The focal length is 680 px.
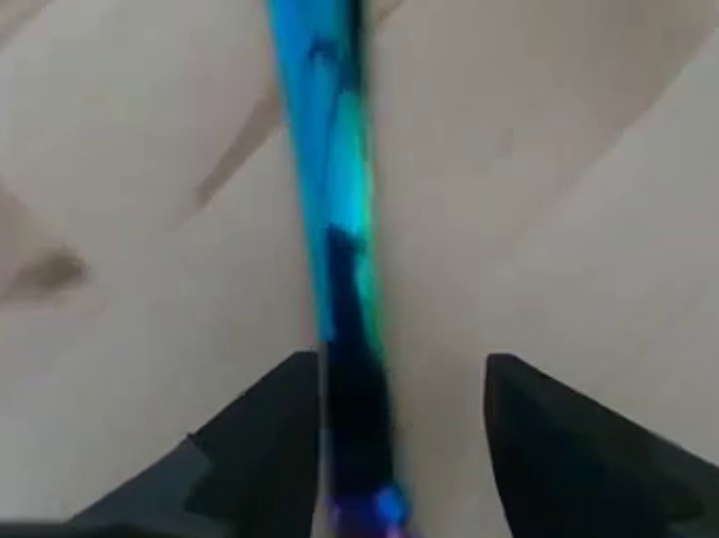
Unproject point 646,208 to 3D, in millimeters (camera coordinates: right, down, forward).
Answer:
(52, -11, 124)

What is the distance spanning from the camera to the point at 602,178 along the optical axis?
0.405 feet

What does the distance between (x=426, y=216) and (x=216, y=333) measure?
42mm

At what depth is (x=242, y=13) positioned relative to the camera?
120 millimetres

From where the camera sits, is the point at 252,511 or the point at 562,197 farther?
the point at 562,197

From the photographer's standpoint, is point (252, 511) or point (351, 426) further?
point (351, 426)

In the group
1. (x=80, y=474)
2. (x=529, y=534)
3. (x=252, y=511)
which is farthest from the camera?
(x=80, y=474)

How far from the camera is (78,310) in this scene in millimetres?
115

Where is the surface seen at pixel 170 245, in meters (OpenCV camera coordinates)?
(-0.033, -0.004, 0.117)

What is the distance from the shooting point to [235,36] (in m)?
0.120

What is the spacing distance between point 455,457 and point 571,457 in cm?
4.4

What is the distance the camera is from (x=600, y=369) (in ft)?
0.398

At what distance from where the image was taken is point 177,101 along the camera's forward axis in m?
0.118

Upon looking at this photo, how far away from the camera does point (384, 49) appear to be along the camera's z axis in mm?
122

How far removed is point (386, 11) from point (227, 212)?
0.152ft

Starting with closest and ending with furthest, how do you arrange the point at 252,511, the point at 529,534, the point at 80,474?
the point at 252,511 < the point at 529,534 < the point at 80,474

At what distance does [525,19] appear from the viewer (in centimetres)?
12.4

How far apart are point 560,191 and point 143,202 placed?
7.4 centimetres

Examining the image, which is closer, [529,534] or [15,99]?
[529,534]

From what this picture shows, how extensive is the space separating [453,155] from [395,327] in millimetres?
32

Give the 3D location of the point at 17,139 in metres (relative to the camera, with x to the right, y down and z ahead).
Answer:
(-0.059, -0.023, 0.116)

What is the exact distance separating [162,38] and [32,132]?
0.092ft

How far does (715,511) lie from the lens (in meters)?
0.061
